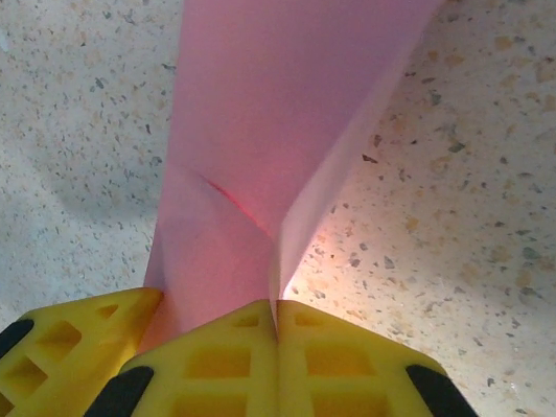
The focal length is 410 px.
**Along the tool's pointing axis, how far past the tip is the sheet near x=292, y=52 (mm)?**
The axial distance from the jaws to the sheet near x=292, y=52 is 40 millimeters.

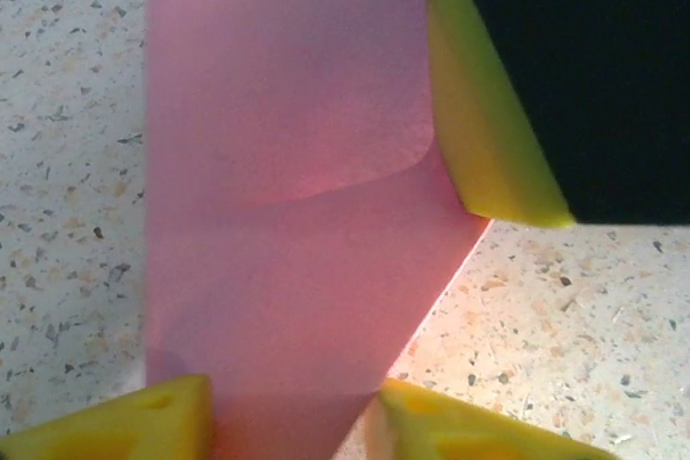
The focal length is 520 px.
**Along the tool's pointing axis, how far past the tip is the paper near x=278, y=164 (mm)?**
The axial distance from the jaws to the paper near x=278, y=164 is 50 millimeters.

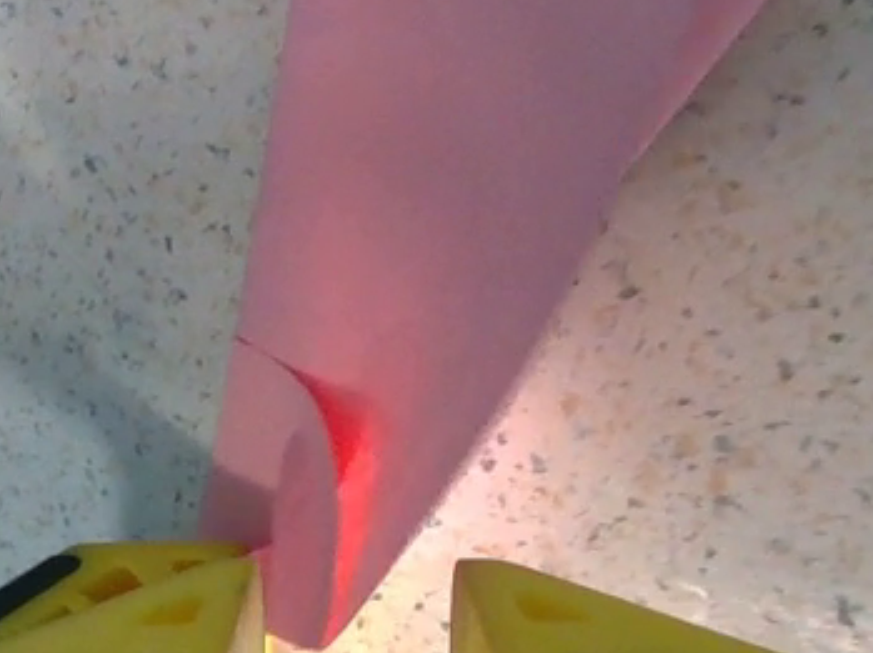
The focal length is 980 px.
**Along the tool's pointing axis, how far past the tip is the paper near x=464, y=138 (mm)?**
The axial distance from the jaws to the paper near x=464, y=138 is 92 millimeters.

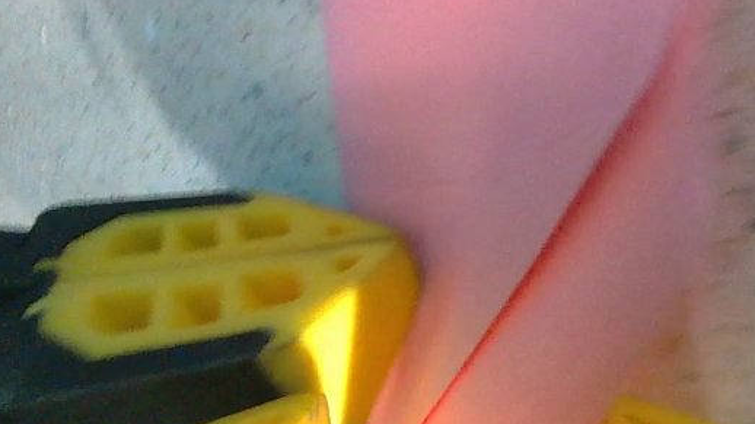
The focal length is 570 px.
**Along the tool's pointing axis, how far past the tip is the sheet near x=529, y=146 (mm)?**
The axial distance from the jaws to the sheet near x=529, y=146 is 29 millimeters.

